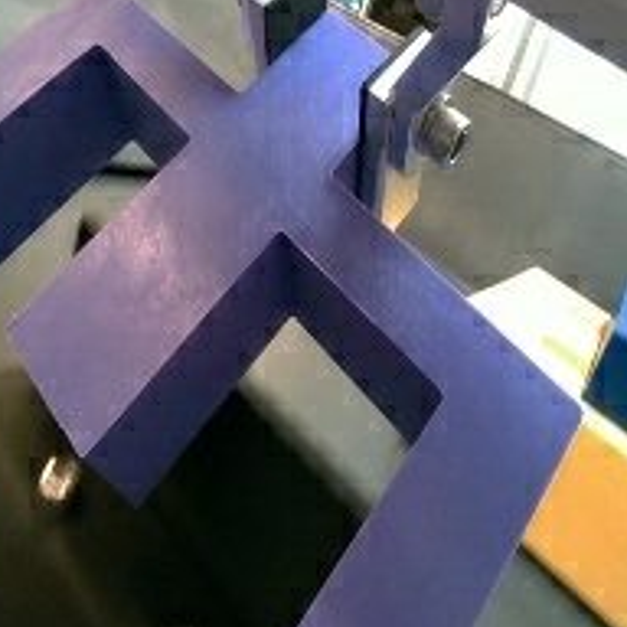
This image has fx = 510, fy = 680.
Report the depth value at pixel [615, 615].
About 0.208 metres.
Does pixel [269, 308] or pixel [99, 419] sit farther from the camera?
Pixel [269, 308].
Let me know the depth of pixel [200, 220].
About 0.111 metres.
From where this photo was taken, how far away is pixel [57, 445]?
About 0.154 metres.
